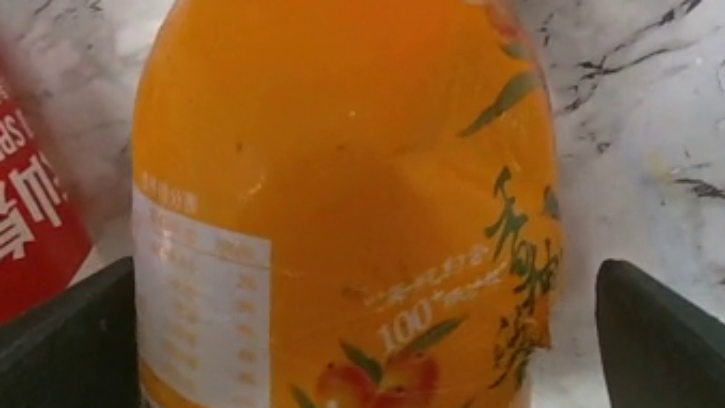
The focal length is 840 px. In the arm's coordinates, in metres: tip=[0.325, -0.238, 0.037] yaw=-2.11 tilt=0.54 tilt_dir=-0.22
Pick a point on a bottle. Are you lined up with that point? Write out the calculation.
Bottle: at (347, 231)
Going straight down, the gripper lands at: (375, 278)
Offset right in the picture ≈ 0.006 m (measured parallel to the ground, though from here the point appears left of the landing spot)
Offset up in the picture ≈ 0.028 m
Picture right, in the arm's axes = (cos(yaw), sin(yaw)) = (cos(-2.11), sin(-2.11)) = (-0.513, -0.858)
Picture up, in the arm's axes = (-sin(yaw), cos(yaw)) = (0.858, -0.513)
Move = offset right · picture right + offset up · picture up = 0.006 · (-0.513, -0.858) + 0.028 · (0.858, -0.513) = (0.021, -0.020) m
Target = tip + move = (0.325, -0.238) + (0.021, -0.020) = (0.346, -0.258) m
Distance to move = √(0.021² + (-0.020)²) = 0.029 m
Lined up (within 0.02 m)? 0.029 ≥ 0.02, so no
